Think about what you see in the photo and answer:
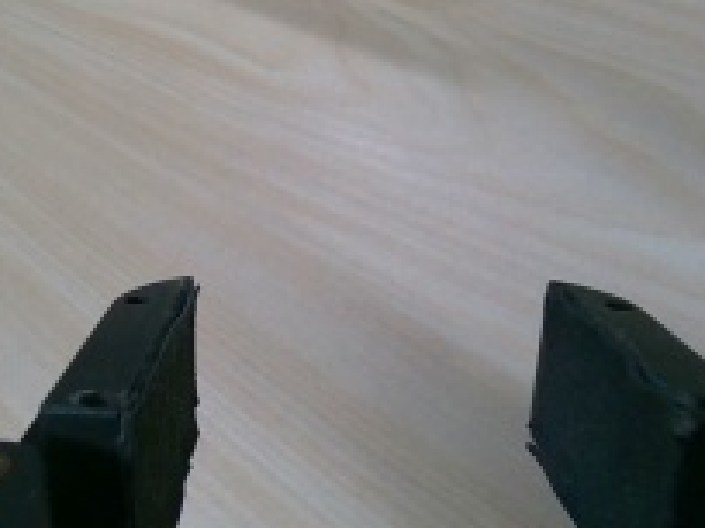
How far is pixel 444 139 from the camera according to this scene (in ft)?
0.639

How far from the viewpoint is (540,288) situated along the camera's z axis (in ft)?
0.563

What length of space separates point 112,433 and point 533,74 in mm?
159

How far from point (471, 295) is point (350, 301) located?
29 mm

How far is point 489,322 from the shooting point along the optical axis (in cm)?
17.1

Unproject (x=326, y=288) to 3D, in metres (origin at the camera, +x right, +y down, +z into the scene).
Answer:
(-0.007, 0.006, 0.186)

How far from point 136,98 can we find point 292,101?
55 mm

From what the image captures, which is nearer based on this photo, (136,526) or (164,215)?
(136,526)

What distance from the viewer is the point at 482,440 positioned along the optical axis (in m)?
0.160

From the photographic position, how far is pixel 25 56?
0.258 meters

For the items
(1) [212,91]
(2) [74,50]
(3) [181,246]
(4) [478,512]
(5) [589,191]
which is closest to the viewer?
(4) [478,512]

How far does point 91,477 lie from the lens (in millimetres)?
69

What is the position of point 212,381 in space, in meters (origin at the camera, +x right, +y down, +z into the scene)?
(-0.035, 0.029, 0.184)

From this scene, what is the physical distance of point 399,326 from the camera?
17.7cm

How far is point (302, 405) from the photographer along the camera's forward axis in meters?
0.175

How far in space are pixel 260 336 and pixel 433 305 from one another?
0.142 ft

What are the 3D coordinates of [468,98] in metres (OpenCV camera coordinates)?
(0.030, -0.043, 0.198)

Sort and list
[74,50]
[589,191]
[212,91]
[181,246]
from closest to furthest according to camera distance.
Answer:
[589,191] → [181,246] → [212,91] → [74,50]

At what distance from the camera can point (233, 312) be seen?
0.625 feet

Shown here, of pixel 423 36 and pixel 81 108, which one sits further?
pixel 81 108

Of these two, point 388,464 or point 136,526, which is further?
point 388,464

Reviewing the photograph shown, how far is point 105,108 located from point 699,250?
174mm

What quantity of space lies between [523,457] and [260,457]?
0.059 metres
